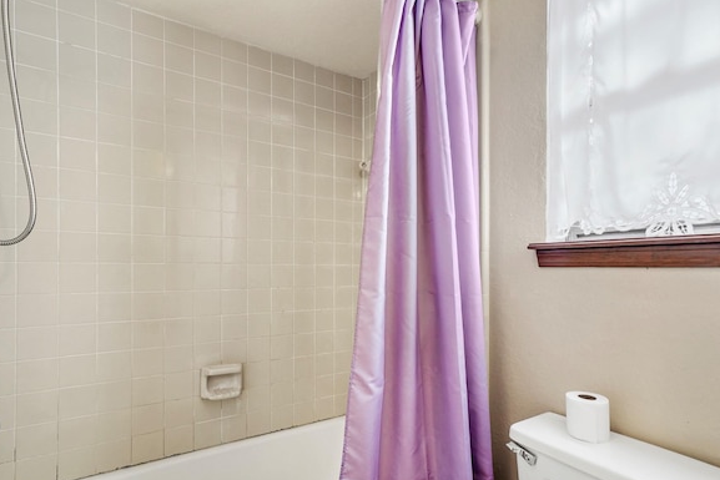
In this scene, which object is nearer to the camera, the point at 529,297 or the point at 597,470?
the point at 597,470

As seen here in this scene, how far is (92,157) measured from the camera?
4.86ft

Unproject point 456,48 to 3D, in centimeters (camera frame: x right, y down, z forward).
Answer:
(30, -60, 132)

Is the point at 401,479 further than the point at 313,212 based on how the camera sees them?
No

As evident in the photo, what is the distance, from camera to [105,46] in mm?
1514

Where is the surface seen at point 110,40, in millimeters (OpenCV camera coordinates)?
(-923, -738, 1525)

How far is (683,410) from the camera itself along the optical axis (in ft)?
3.13

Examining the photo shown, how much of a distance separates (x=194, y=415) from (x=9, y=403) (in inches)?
23.8

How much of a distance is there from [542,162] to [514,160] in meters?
0.10

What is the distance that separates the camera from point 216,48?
68.9 inches

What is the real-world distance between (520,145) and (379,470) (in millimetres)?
1076

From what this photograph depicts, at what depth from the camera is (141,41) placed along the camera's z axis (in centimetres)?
159

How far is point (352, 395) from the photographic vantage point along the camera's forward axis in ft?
3.71

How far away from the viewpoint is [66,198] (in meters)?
1.43

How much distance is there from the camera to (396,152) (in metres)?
1.26

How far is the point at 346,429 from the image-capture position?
114cm

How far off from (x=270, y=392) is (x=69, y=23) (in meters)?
1.63

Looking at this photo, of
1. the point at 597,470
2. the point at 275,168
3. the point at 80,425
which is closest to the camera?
the point at 597,470

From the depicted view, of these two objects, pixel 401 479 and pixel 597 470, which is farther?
pixel 401 479

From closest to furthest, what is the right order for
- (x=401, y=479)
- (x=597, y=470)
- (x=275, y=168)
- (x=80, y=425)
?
(x=597, y=470)
(x=401, y=479)
(x=80, y=425)
(x=275, y=168)

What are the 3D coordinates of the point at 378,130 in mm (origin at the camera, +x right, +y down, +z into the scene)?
(53, -316, 1205)

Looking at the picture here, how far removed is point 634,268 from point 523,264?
0.31 m

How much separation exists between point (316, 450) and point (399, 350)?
99 cm
